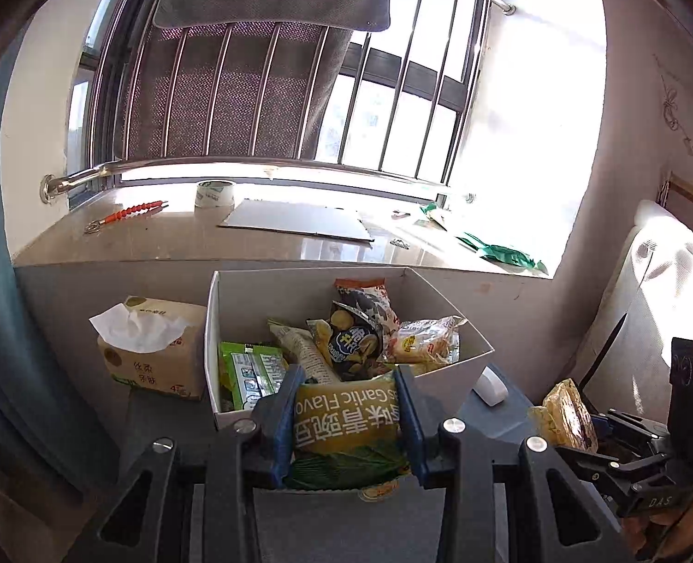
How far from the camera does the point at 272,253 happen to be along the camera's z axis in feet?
1.294

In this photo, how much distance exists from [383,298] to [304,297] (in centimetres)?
10.8

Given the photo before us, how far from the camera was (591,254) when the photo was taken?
0.616 m

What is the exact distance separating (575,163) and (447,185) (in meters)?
0.503

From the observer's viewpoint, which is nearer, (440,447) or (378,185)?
(440,447)

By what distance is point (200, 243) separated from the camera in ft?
1.265

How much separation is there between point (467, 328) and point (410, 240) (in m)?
0.293

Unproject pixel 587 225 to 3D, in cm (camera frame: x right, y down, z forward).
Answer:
(65.3, -16.5, 55.3)

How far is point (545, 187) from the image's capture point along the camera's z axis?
2.032 feet

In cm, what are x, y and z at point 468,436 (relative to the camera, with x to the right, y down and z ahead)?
(3.7, 4.6, 7.0)

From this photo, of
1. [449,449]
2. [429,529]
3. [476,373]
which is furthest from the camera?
[476,373]

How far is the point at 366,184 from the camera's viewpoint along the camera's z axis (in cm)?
93.9

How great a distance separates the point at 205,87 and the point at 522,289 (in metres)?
0.950

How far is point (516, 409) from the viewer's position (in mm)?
350

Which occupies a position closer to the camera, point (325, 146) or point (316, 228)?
point (316, 228)

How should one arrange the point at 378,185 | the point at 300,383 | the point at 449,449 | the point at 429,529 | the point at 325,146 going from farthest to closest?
the point at 378,185, the point at 325,146, the point at 429,529, the point at 300,383, the point at 449,449

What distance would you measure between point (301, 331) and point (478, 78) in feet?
3.595

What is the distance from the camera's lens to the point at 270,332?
14.75 inches

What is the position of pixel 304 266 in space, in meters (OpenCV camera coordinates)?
(-0.059, -0.021, 0.395)

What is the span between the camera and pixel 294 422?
0.302 ft

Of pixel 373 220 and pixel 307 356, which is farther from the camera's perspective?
pixel 373 220

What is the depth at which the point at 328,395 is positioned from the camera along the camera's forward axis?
0.099 meters

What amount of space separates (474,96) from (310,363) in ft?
3.508
